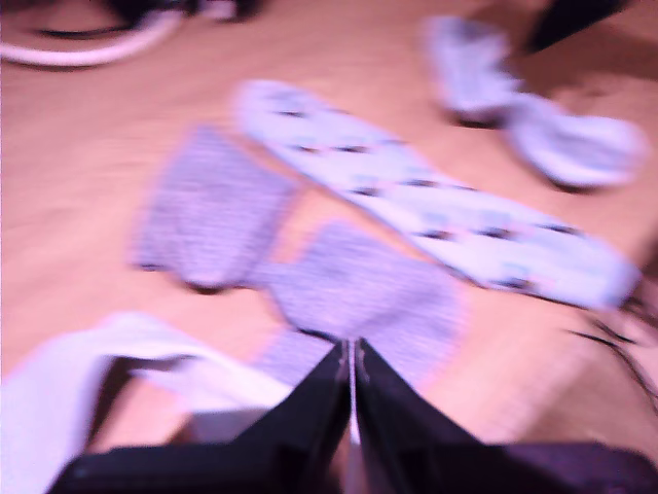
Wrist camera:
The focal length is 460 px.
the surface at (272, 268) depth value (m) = 0.29
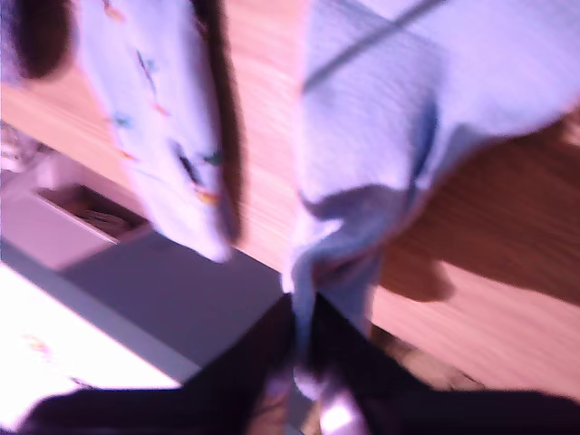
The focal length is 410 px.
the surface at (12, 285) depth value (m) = 0.36
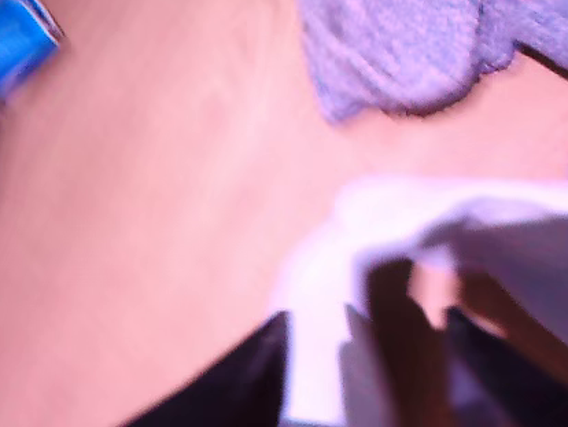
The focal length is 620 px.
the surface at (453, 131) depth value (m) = 0.23
